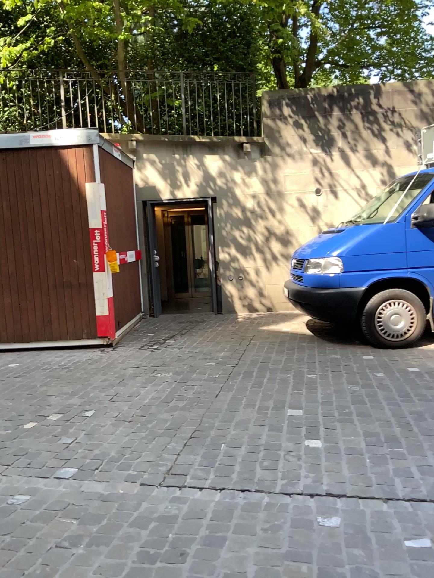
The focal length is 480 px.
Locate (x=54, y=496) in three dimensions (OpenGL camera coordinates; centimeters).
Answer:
(-78, -100, -229)

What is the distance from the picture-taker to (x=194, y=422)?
10.4 ft

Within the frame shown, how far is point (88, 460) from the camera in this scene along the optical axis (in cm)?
268

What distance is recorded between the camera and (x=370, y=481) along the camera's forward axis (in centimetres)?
232

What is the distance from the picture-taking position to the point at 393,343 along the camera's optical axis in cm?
492

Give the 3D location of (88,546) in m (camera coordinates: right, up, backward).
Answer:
(-0.50, -1.00, -1.86)

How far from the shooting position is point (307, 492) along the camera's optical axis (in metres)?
2.23

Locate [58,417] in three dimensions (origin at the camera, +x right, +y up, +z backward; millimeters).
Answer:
(-1115, -915, -3361)

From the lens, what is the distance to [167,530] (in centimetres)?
195

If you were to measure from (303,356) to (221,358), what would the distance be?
79 cm

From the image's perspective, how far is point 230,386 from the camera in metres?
3.89

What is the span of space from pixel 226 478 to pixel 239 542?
540 millimetres

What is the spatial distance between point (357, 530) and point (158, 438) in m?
1.38

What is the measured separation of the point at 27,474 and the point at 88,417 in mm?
783

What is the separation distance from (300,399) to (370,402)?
49 centimetres

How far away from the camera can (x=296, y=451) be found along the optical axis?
2.66 meters

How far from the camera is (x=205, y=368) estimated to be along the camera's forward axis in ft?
14.6
